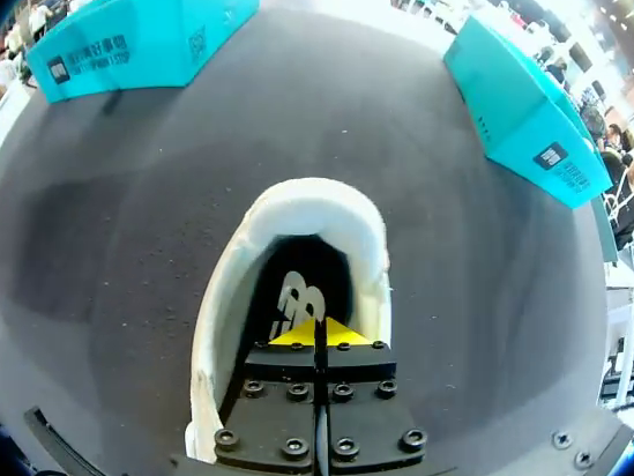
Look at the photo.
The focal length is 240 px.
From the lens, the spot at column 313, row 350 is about 3.2 inches away.
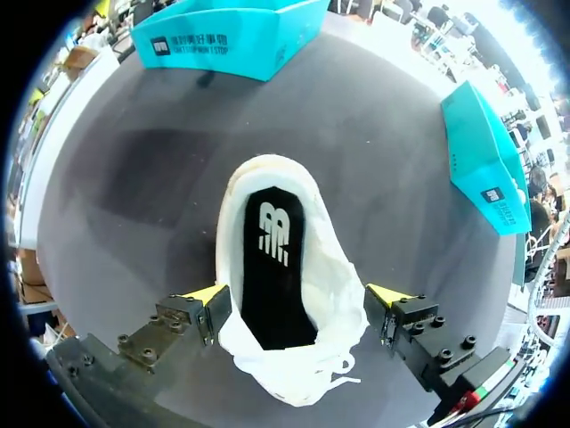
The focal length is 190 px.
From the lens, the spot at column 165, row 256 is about 7.6 inches away.
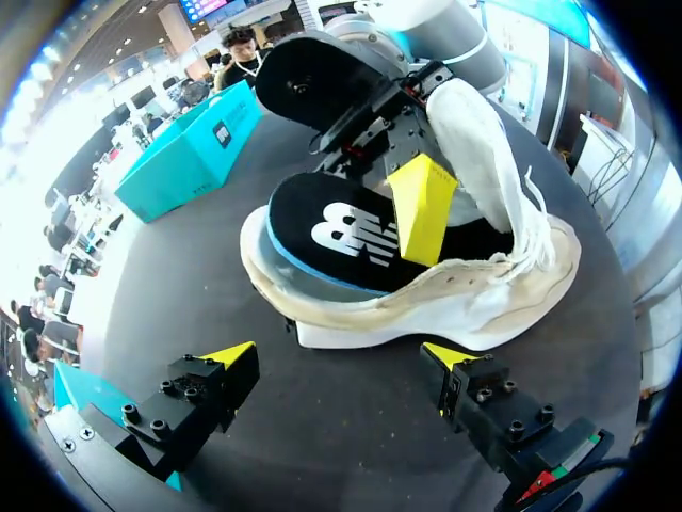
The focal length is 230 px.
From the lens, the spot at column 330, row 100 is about 4.7 inches away.
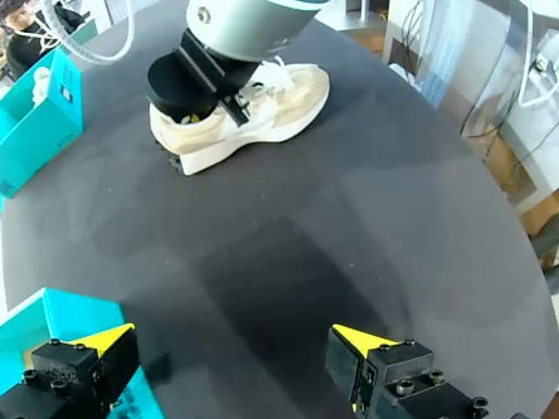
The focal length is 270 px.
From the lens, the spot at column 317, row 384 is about 10.7 inches away.
